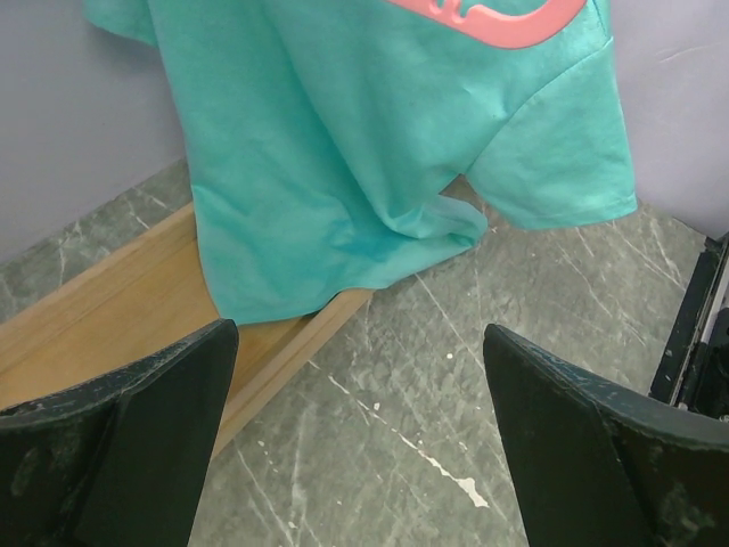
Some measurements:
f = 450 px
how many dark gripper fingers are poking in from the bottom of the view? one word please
two
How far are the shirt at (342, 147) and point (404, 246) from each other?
16.4cm
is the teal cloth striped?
no, it's plain teal
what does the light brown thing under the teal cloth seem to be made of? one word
wood
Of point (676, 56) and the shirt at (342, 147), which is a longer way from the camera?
point (676, 56)
